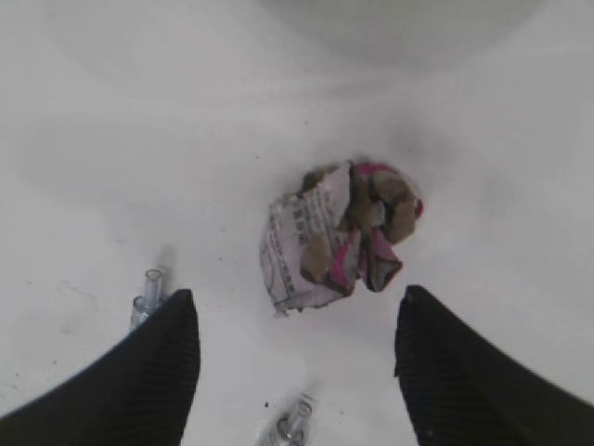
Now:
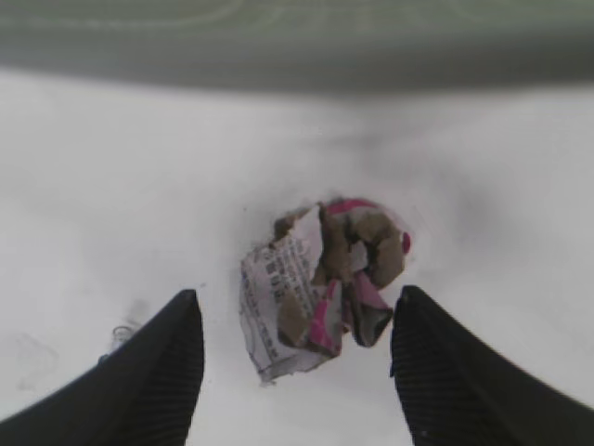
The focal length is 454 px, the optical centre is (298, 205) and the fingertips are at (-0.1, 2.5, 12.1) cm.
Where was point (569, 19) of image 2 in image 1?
out of view
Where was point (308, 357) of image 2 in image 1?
[323, 293]
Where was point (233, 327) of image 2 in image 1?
[253, 266]
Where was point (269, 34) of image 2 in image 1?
out of view
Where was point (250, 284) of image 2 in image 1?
[276, 227]
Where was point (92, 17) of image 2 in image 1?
out of view
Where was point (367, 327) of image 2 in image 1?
[378, 274]
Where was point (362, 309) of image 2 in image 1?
[375, 259]
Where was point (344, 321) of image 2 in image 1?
[359, 267]
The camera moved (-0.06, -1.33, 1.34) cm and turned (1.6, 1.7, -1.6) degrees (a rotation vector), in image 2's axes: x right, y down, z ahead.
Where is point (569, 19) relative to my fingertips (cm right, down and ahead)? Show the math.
In image 1: out of view, so can't triangulate
Estimated depth ≈ 10.9 cm
Right of the camera = (x - centre x) * depth / focal length = (569 - 298) * 10.9 / 454 = 6.5 cm
Down from the camera = (y - centre y) * depth / focal length = (19 - 205) * 10.9 / 454 = -4.5 cm
From the fingertips = (right, down, depth) - fingertips = (6.5, -4.5, 10.9) - (-0.1, 2.5, 12.1) = (6.6, -7.0, -1.2) cm
Is that point where the fingertips would close? no
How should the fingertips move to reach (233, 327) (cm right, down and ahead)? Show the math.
In image 1: (253, 266)
Lens distortion: small
Corrected for the turn = (253, 266) rotated by (-1.6, -1.7, 1.6) degrees = (237, 278)
Shift in y = 278 - 327 = -49 px
Pixels from centre = 278 - 205 = 73 px
Depth = (focal length * move down - pixels from centre * move ahead) / shift = (454 * (-1.33) - 73 * 1.34) / (-49) = (-603.82 - 97.82) / (-49) = -701.64 / (-49) = 14.3 cm
Right of the camera = (x - centre x) * depth / focal length = (233 - 298) * 14.3 / 454 = -2.0 cm
Down from the camera = (y - centre y) * depth / focal length = (327 - 205) * 14.3 / 454 = 3.8 cm
From the fingertips = (right, down, depth) - fingertips = (-2.0, 3.8, 14.3) - (-0.1, 2.5, 12.1) = (-1.9, 1.3, 2.2) cm
Is that point where the fingertips would close? no
